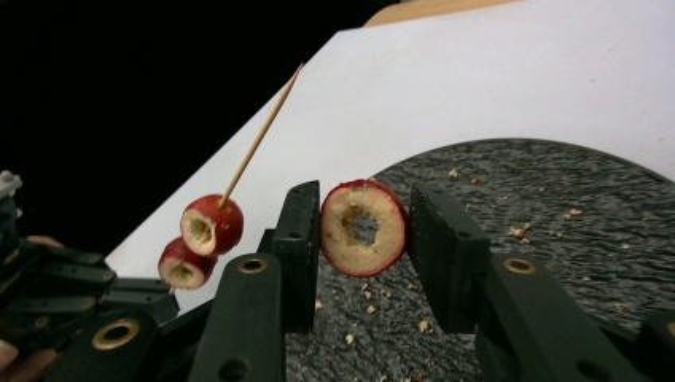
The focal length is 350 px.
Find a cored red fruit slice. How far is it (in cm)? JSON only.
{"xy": [343, 234], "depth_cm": 10.5}
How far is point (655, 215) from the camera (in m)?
0.133
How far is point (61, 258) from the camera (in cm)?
23.1
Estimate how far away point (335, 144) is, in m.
0.339
